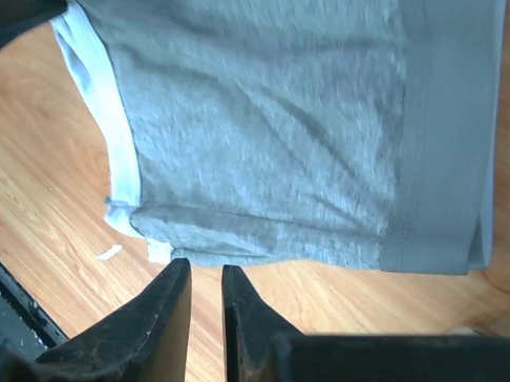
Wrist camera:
Looking at the image, does the fabric located at 291,86 sit to the right of the end effector? Return a boolean.
=> True
Approach-axis distance from fingertips to the fabric located at 291,86, please. Use cm. Answer in a sentence.
=> In the gripper's forward direction, the gap from the tips to the fabric located at 291,86 measures 8.7 cm.
